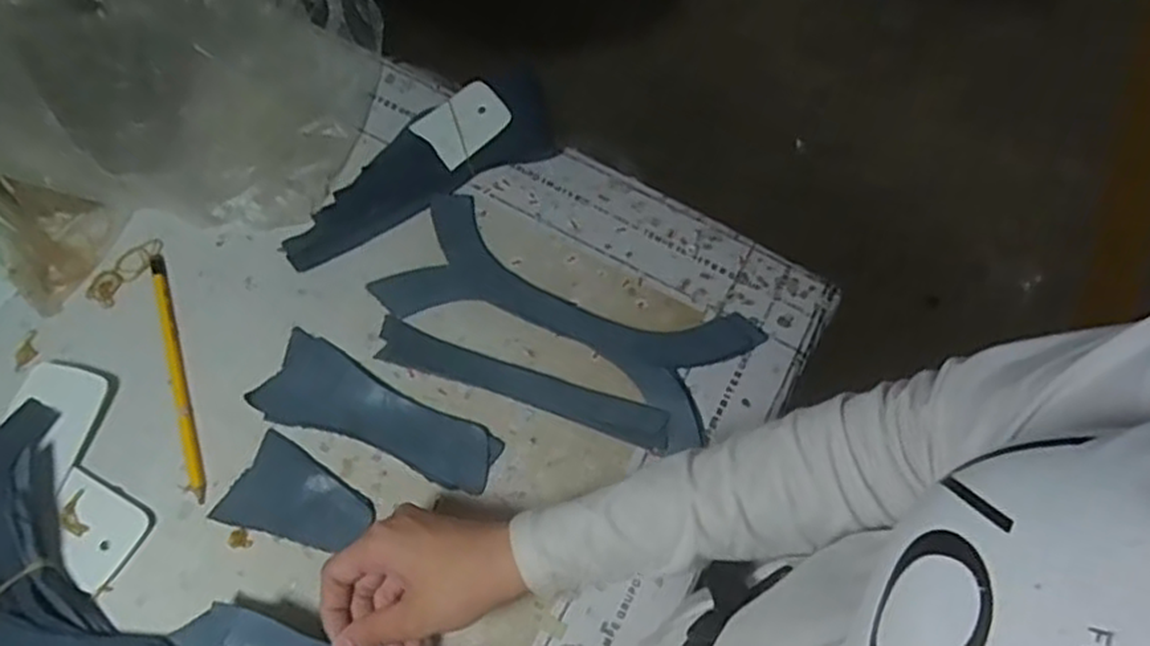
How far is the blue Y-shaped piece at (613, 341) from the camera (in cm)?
54.0
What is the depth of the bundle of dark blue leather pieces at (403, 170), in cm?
57.2
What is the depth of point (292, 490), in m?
0.475
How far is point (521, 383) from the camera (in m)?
0.517
